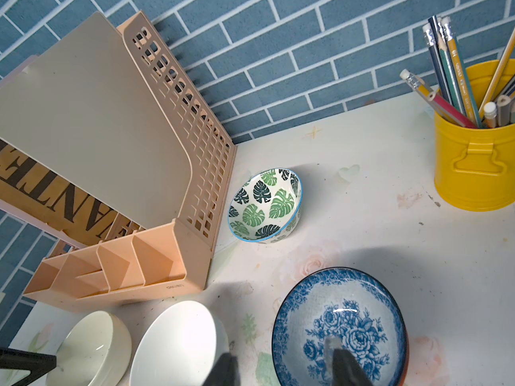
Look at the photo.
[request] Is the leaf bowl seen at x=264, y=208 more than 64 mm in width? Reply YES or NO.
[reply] YES
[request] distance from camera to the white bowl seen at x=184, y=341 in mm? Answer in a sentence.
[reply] That's 348 mm.
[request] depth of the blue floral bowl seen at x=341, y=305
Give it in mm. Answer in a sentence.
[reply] The blue floral bowl seen at x=341, y=305 sits about 282 mm away.
